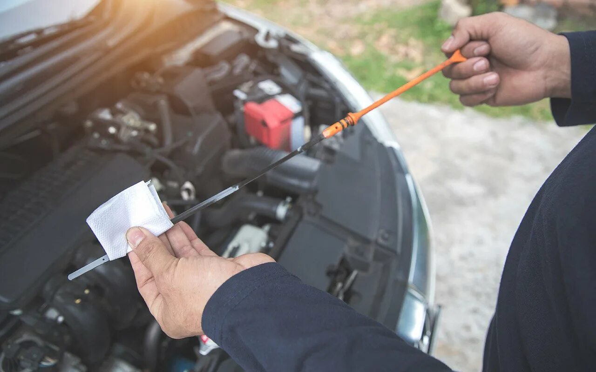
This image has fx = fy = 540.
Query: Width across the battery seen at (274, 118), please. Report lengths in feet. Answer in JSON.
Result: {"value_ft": 0.6}
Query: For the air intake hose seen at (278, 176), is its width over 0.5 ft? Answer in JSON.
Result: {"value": false}
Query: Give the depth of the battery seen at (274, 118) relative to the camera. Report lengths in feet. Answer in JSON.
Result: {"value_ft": 4.3}
